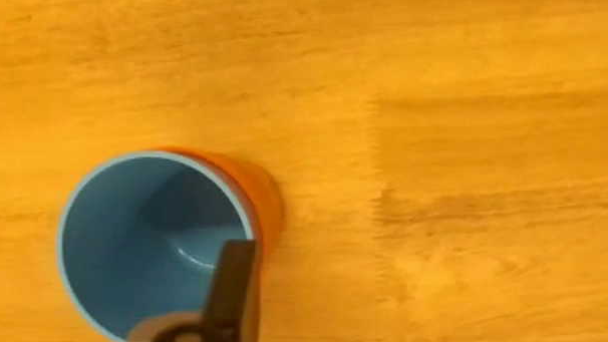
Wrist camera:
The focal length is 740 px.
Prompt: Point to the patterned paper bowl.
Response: The camera can't see the patterned paper bowl from here.

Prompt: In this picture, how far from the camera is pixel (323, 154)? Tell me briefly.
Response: Its depth is about 0.374 m.

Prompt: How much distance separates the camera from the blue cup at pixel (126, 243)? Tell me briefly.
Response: The camera is 0.355 m from the blue cup at pixel (126, 243).

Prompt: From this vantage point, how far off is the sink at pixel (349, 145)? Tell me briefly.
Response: The camera can't see the sink from here.

